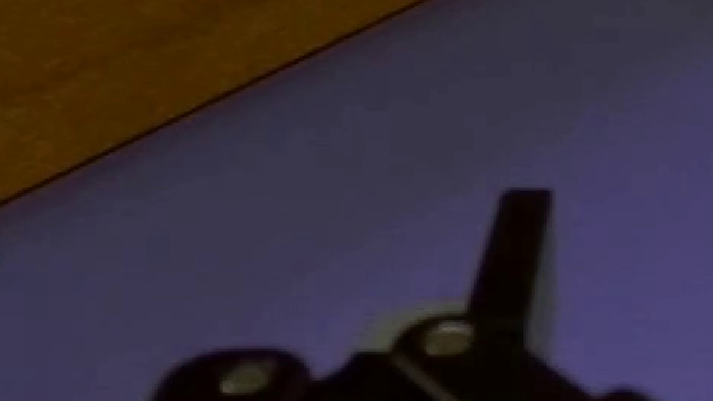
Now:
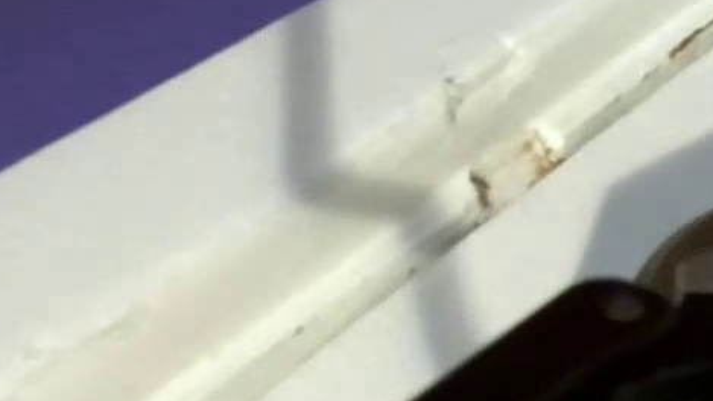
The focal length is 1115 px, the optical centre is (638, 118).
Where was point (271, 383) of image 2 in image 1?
out of view
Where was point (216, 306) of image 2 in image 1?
out of view
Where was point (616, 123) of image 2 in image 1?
out of view
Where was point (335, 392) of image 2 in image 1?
out of view
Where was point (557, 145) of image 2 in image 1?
out of view
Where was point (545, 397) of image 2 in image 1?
on the gripper
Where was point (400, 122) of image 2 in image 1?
out of view
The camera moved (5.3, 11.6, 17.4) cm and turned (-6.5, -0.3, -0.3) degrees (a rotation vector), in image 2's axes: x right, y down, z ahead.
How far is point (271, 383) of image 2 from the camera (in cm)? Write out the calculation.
In image 1: out of view, so can't triangulate
Depth by eye ≈ 17.3 cm
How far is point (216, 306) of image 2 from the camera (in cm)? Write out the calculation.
In image 1: out of view, so can't triangulate
Depth by eye ≈ 16.5 cm
